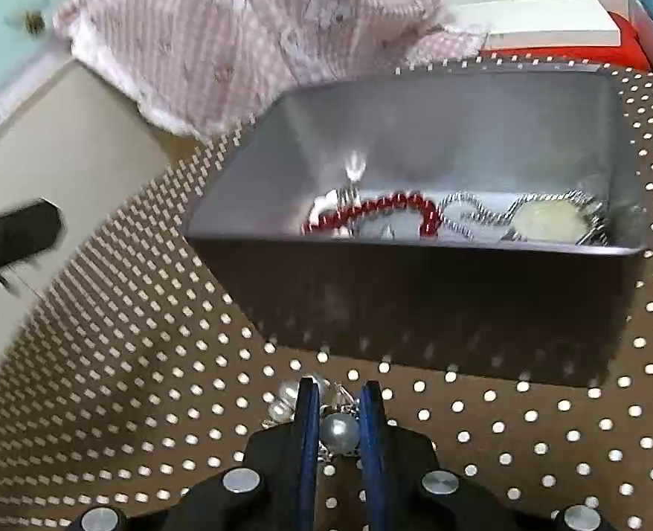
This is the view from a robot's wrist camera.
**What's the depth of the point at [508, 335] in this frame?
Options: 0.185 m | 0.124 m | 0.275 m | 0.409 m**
0.124 m

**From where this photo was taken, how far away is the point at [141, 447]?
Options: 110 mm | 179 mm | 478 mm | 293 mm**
179 mm

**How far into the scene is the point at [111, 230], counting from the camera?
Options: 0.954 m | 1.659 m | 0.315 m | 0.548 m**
0.315 m

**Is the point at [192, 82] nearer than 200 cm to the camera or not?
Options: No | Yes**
Yes

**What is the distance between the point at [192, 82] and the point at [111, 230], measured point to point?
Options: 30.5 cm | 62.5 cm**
62.5 cm

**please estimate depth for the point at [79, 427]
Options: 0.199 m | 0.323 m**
0.199 m

